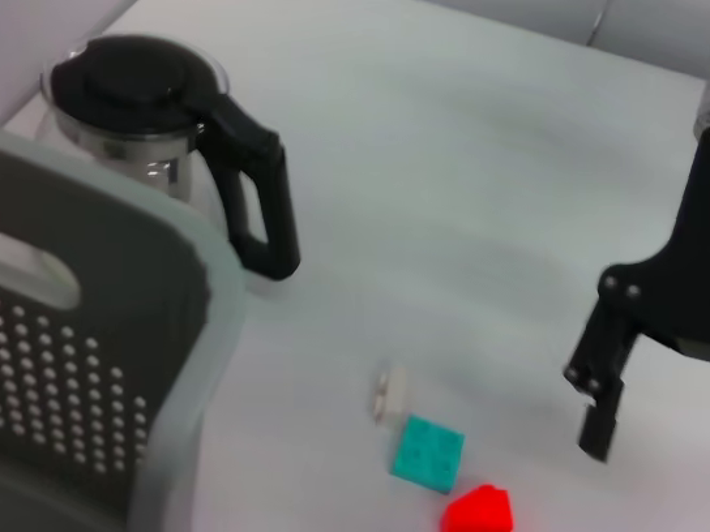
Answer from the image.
If a spotlight sweeping sideways lit the black handle first and then the red block at (483, 511), which way was it moving, left or right?
right

After rotating the image 180 degrees, would the red block at (483, 511) be shown lower than the black handle?
no

Printed on a clear overhead transparency and flipped over, which side of the red block at (483, 511) would the black handle show up on, right or left?
right

If fog creeps into the image from the bottom edge, which of the black handle or the teal block at (427, 459) is swallowed first?
the teal block

